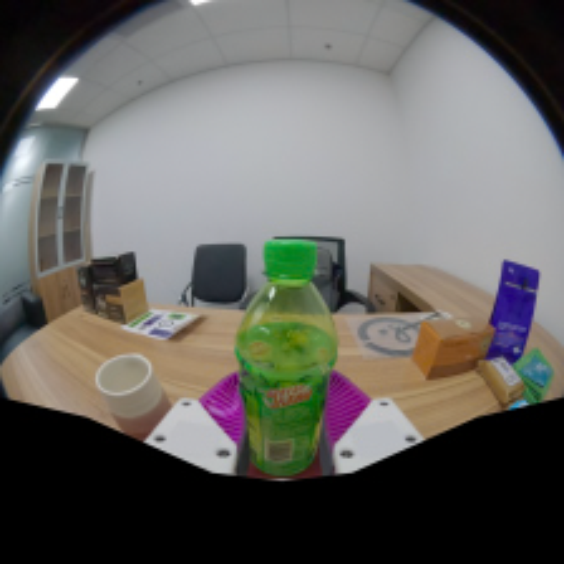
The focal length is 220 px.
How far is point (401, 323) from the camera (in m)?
0.459
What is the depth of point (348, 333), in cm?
42.9
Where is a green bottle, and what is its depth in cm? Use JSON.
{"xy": [288, 361], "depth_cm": 9.1}
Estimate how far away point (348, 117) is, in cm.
131.3
